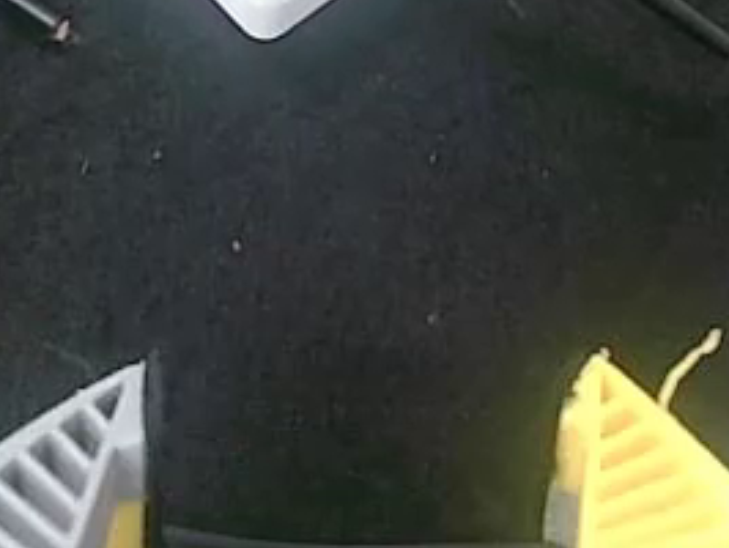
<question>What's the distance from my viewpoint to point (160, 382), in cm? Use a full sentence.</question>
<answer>Point (160, 382) sits 17 cm from the camera.</answer>
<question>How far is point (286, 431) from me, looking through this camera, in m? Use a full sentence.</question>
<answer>Measured from the camera, point (286, 431) is 0.17 m away.</answer>
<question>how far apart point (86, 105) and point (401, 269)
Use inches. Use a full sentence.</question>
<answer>The actual distance between point (86, 105) and point (401, 269) is close to 2 in.</answer>
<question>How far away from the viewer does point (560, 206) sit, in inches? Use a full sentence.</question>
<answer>Along the camera's viewing axis, point (560, 206) is 8 in out.</answer>
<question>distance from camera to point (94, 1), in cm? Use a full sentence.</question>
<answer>The depth of point (94, 1) is 18 cm.</answer>
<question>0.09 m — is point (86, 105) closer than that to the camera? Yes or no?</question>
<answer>No</answer>
